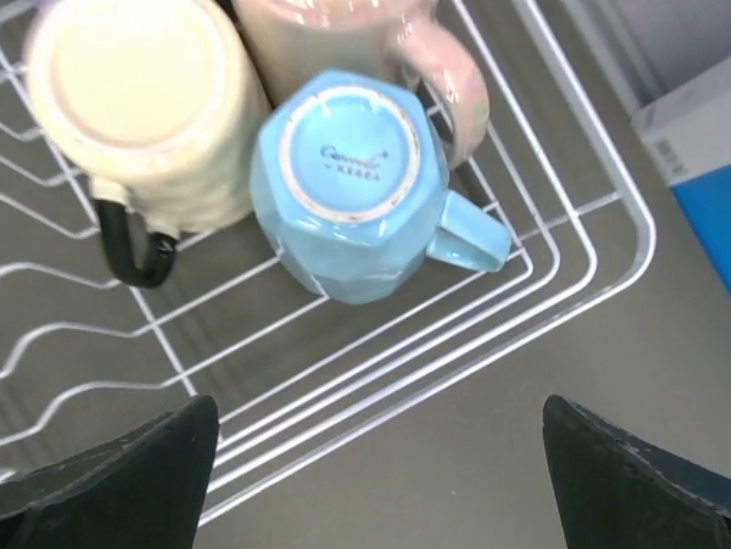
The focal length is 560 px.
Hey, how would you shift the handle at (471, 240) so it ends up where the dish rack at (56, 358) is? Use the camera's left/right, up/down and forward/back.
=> left 222 millimetres; down 54 millimetres; forward 75 millimetres
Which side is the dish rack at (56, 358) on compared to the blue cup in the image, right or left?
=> left
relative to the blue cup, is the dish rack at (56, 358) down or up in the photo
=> down
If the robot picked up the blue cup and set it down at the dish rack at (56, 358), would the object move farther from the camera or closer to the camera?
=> farther
